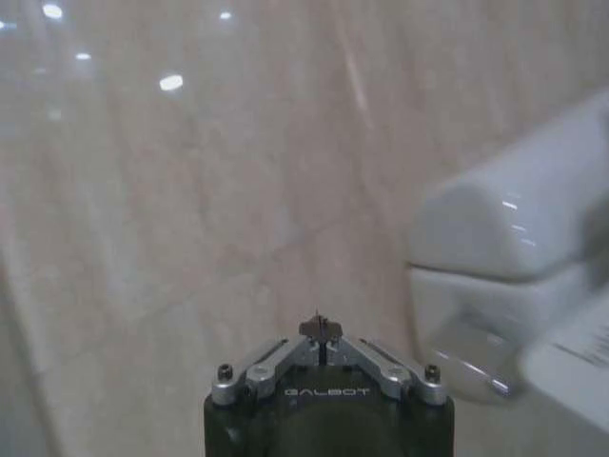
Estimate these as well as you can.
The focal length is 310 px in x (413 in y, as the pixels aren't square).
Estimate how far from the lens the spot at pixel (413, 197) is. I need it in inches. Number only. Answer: 13.3
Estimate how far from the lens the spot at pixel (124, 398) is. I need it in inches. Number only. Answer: 10.1
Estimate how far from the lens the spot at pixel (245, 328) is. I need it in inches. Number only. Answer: 11.2
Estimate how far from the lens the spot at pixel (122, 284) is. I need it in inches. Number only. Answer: 10.6
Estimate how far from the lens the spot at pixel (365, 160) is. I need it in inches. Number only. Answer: 13.1
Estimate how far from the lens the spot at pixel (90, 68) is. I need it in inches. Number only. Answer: 11.4
